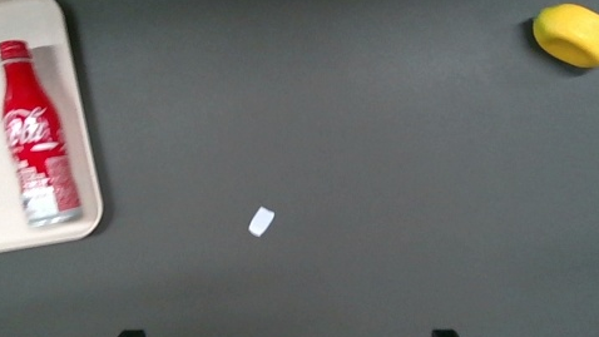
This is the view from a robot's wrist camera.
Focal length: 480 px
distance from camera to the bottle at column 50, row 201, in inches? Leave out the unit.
19.4
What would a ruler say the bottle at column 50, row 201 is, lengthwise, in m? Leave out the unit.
0.191
